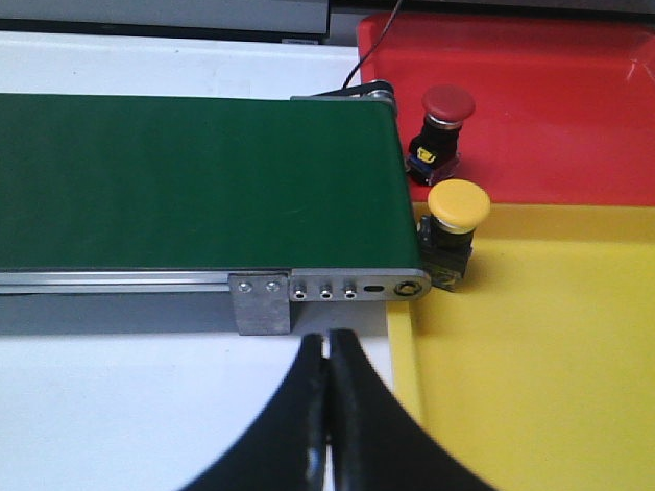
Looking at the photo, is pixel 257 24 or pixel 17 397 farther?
pixel 257 24

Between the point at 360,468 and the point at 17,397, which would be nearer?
the point at 360,468

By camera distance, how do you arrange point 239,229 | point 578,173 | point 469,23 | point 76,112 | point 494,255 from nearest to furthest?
point 239,229 < point 76,112 < point 494,255 < point 578,173 < point 469,23

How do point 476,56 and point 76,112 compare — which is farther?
point 476,56

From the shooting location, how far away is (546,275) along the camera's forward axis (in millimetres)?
375

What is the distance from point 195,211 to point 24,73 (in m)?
0.31

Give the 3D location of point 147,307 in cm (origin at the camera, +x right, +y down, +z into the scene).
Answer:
(-12.1, 4.1, 34.7)

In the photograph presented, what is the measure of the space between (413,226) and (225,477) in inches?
10.20

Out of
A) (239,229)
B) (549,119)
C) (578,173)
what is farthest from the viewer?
(549,119)

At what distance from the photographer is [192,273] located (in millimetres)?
282

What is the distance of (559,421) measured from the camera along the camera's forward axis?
0.31 metres

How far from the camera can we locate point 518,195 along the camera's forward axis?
15.01 inches

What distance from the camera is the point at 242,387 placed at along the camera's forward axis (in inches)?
12.46

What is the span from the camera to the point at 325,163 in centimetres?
33.6

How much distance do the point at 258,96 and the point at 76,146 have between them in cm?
19.9

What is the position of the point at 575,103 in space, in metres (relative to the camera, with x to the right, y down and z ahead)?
(0.243, -0.139, 0.505)

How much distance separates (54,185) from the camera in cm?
31.0

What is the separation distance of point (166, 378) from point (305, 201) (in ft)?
0.45

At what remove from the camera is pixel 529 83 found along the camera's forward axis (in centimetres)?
52.1

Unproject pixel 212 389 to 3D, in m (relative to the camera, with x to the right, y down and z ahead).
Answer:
(-0.070, 0.087, 0.315)

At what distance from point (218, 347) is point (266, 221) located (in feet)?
0.30

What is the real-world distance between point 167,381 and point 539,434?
0.734ft

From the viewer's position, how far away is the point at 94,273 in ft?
0.91
